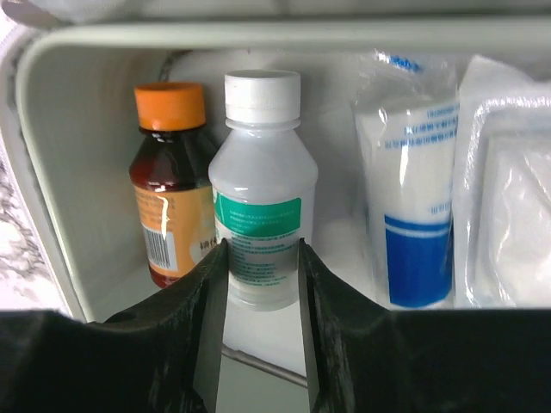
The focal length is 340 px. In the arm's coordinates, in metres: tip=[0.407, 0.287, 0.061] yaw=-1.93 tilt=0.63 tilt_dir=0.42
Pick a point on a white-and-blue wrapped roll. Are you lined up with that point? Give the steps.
White-and-blue wrapped roll: at (411, 198)
Where the gripper would land if it went straight down: (263, 253)
Gap right in the picture ≈ 0.056 m
Gap up in the picture ≈ 0.033 m
Picture right, in the arm's axes = (cos(yaw), sin(yaw)) = (cos(-1.93), sin(-1.93)) = (-0.352, -0.936)
Picture up, in the arm's axes = (-sin(yaw), cos(yaw)) = (0.936, -0.352)
Move = gap right · picture right + gap up · picture up = 0.056 · (-0.352, -0.936) + 0.033 · (0.936, -0.352) = (0.011, -0.064) m
Goal = tip + move = (0.407, 0.287) + (0.011, -0.064) = (0.418, 0.223) m
Distance to move = √(0.011² + (-0.064)²) = 0.065 m
Lined up (within 0.02 m)? 0.065 ≥ 0.02, so no
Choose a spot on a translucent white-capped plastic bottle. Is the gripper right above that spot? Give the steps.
Translucent white-capped plastic bottle: at (263, 163)
Where the gripper would land if it went straight down: (263, 253)
Gap right in the picture ≈ 0.005 m
Gap up in the picture ≈ 0.044 m
Picture right, in the arm's axes = (cos(yaw), sin(yaw)) = (cos(-1.93), sin(-1.93)) = (-0.352, -0.936)
Picture up, in the arm's axes = (-sin(yaw), cos(yaw)) = (0.936, -0.352)
Move = gap right · picture right + gap up · picture up = 0.005 · (-0.352, -0.936) + 0.044 · (0.936, -0.352) = (0.039, -0.020) m
Goal = tip + move = (0.407, 0.287) + (0.039, -0.020) = (0.446, 0.267) m
Distance to move = √(0.039² + (-0.020)²) = 0.044 m
Lined up (within 0.02 m)? 0.044 ≥ 0.02, so no
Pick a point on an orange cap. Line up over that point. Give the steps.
Orange cap: at (170, 107)
Where the gripper would land if it went straight down: (263, 253)
Gap right in the picture ≈ -0.039 m
Gap up in the picture ≈ 0.061 m
Picture right, in the arm's axes = (cos(yaw), sin(yaw)) = (cos(-1.93), sin(-1.93)) = (-0.352, -0.936)
Picture up, in the arm's axes = (-sin(yaw), cos(yaw)) = (0.936, -0.352)
Move = gap right · picture right + gap up · picture up = -0.039 · (-0.352, -0.936) + 0.061 · (0.936, -0.352) = (0.071, 0.015) m
Goal = tip + move = (0.407, 0.287) + (0.071, 0.015) = (0.478, 0.302) m
Distance to move = √(0.071² + 0.015²) = 0.073 m
Lined up already (within 0.02 m)? 0.073 ≥ 0.02, so no
